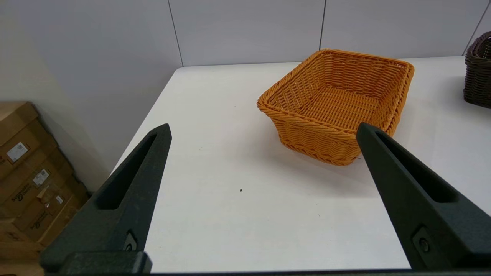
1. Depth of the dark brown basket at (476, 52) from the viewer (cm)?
49.2
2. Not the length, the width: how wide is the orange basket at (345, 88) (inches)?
7.9
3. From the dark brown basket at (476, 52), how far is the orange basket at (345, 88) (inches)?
10.0
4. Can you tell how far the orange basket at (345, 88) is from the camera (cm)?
55.9
